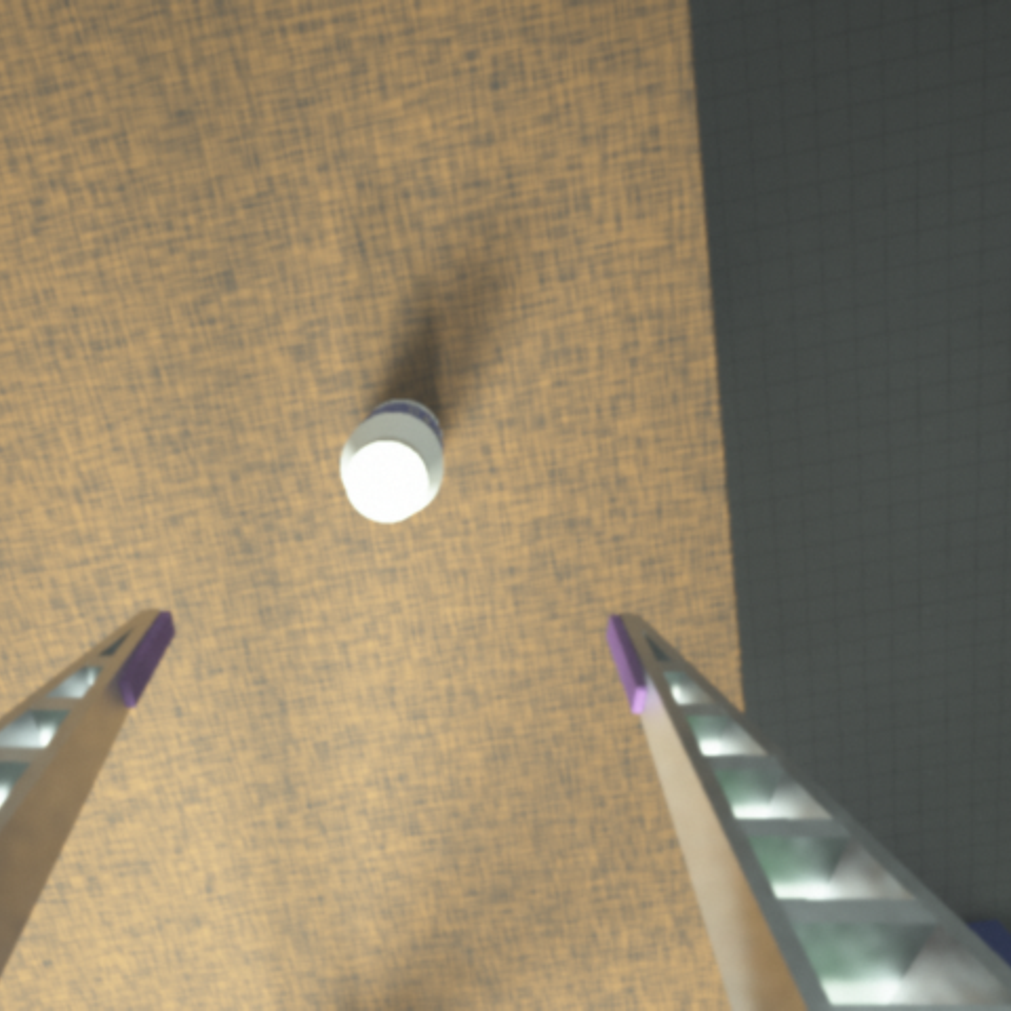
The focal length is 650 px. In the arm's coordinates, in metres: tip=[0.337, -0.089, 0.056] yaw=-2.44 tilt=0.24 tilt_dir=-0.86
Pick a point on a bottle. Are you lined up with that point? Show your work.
Bottle: pixel (394, 462)
Where the gripper would land: (409, 511)
Error right in the image ≈ -0.005 m
Error up in the image ≈ 0.019 m
Image right, in the arm's axes = (cos(yaw), sin(yaw)) = (cos(-2.44), sin(-2.44)) = (-0.764, -0.645)
Image up, in the arm's axes = (-sin(yaw), cos(yaw)) = (0.645, -0.764)
Move = error right * image right + error up * image up = -0.005 * (-0.764, -0.645) + 0.019 * (0.645, -0.764) = (0.016, -0.011) m
New position = tip + move = (0.337, -0.089) + (0.016, -0.011) = (0.353, -0.100) m
Length of the move = sqrt(0.016^2 + (-0.011)^2) = 0.019 m
Lined up (within 0.02 m)? 0.019 < 0.02, so yes
